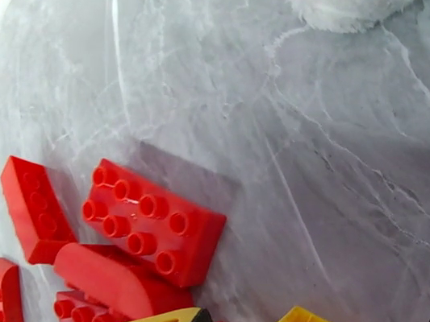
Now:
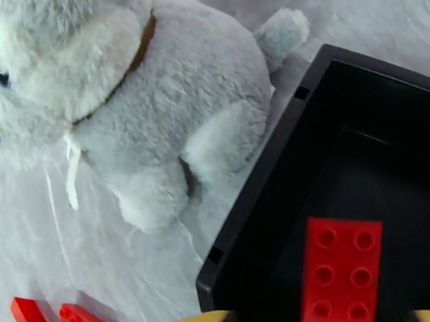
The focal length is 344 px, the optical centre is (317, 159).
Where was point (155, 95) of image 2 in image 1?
out of view
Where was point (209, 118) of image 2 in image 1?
out of view
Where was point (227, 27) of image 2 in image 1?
out of view
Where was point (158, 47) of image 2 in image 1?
out of view
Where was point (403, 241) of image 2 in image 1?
out of view
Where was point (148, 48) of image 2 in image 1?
out of view
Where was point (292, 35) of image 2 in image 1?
out of view
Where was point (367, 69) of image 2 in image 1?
out of view
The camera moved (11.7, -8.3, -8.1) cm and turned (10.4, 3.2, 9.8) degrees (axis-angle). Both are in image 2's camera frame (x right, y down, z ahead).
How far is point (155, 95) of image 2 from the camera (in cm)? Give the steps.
In image 1: out of view, so can't triangulate
Depth by eye: about 15.7 cm
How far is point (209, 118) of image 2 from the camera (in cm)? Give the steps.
In image 1: out of view, so can't triangulate
Depth by eye: about 19.8 cm
